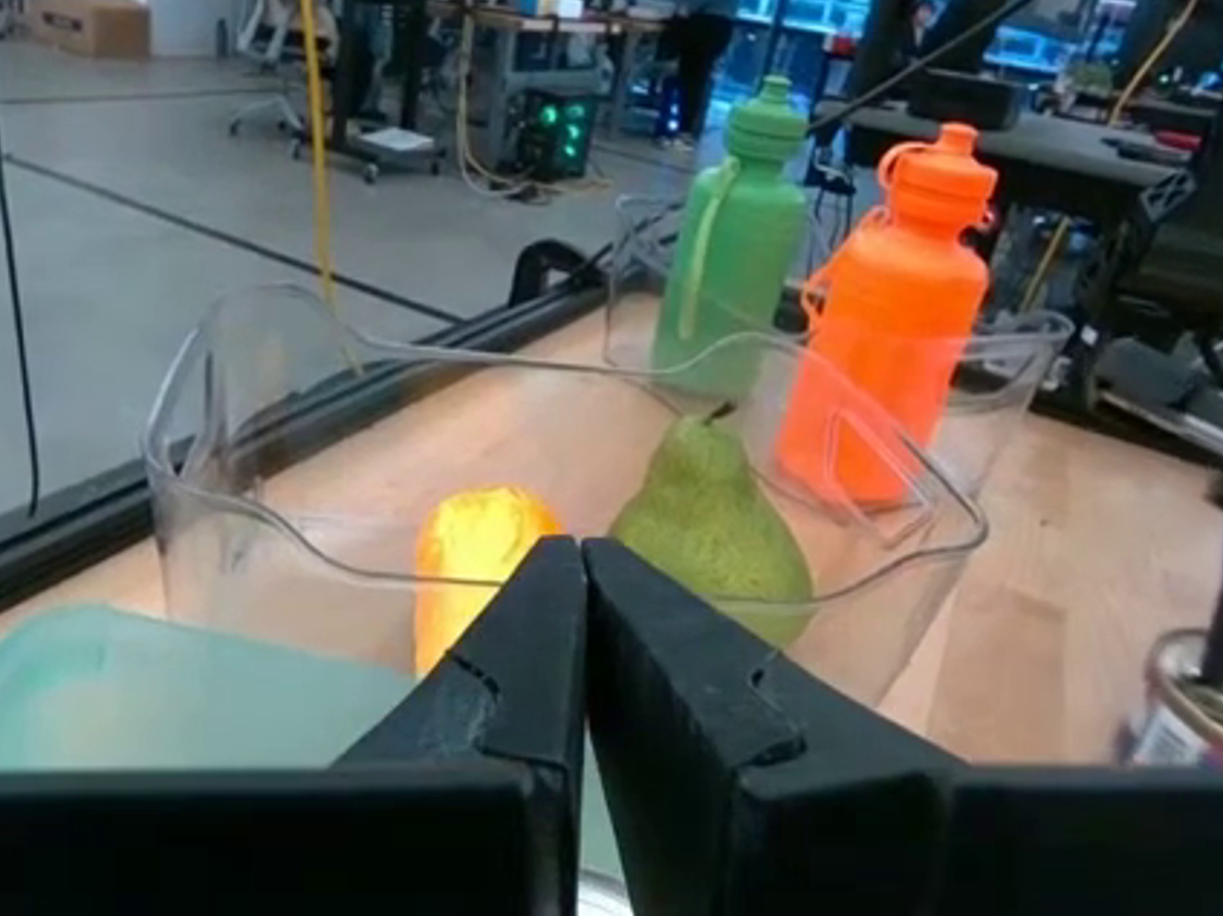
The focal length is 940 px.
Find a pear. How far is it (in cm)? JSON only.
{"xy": [701, 524], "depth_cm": 34.4}
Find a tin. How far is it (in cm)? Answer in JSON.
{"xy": [1215, 726], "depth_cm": 32.6}
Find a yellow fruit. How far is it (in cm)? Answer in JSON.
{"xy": [490, 524], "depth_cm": 32.8}
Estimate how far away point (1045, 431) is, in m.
0.649
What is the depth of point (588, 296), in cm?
72.0
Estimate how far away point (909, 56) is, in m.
1.113
